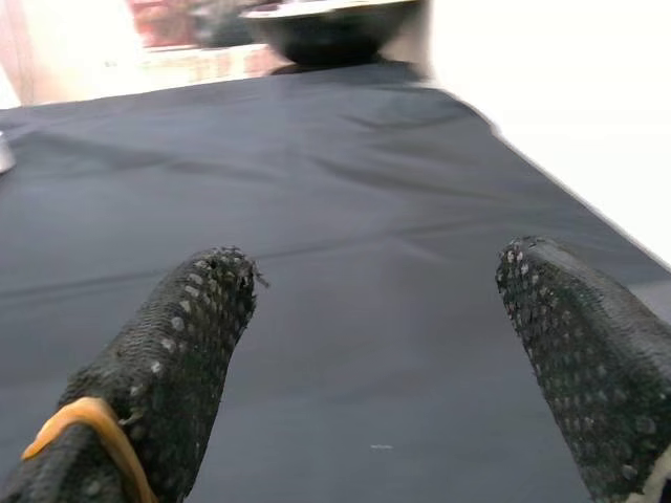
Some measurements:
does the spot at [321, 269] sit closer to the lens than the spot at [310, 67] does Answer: yes
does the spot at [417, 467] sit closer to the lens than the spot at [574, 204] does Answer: yes
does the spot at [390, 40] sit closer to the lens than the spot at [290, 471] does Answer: no
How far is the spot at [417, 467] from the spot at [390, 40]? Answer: approx. 85.2 cm
